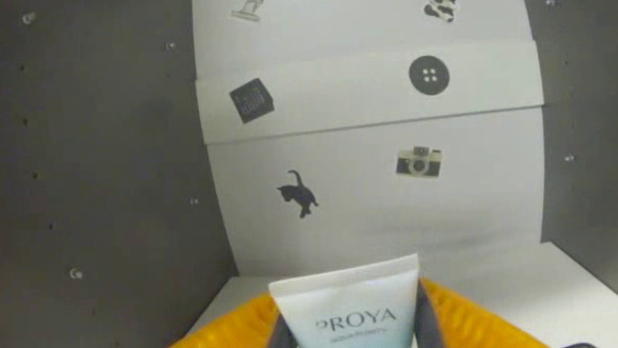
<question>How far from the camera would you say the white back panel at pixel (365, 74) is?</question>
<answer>about 29.7 centimeters</answer>
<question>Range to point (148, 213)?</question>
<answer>about 24.4 centimeters</answer>
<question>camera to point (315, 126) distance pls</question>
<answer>about 31.3 centimeters</answer>
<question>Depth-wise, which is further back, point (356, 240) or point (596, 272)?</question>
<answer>point (356, 240)</answer>
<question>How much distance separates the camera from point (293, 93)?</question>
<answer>about 31.1 centimeters</answer>
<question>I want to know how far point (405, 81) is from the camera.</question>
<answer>about 29.3 centimeters</answer>
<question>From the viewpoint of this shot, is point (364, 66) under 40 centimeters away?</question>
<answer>yes</answer>
